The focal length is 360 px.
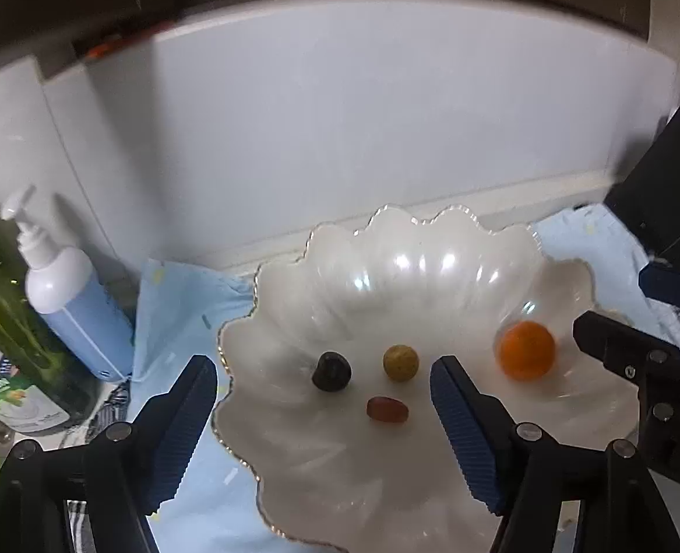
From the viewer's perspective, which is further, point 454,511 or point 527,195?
point 527,195

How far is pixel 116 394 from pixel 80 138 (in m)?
0.209

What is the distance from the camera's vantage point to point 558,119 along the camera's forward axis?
30.8 centimetres

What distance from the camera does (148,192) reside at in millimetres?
240

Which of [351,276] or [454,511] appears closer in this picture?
[454,511]

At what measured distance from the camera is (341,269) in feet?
0.967

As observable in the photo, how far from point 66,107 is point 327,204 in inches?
8.90

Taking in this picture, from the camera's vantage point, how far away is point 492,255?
290 mm

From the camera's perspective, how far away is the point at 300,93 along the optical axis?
229 mm

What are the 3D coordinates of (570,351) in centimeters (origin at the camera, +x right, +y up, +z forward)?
(17.8, -5.8, 23.1)

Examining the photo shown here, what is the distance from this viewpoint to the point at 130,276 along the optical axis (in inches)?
11.15

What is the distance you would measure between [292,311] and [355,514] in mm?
154

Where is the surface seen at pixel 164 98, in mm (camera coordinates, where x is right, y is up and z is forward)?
(-118, 120, 199)

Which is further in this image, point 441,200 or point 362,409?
point 441,200

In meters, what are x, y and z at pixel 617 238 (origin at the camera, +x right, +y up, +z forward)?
(0.321, 0.040, 0.320)

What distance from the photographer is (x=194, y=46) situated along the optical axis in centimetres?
18.3

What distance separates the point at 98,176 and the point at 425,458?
306mm

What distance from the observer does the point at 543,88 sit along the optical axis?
0.909 ft

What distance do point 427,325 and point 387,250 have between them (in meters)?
0.072

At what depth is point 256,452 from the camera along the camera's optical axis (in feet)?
0.591

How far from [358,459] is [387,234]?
18.3 centimetres

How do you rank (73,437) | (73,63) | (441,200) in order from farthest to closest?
(441,200)
(73,437)
(73,63)

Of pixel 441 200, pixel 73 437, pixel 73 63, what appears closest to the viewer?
pixel 73 63
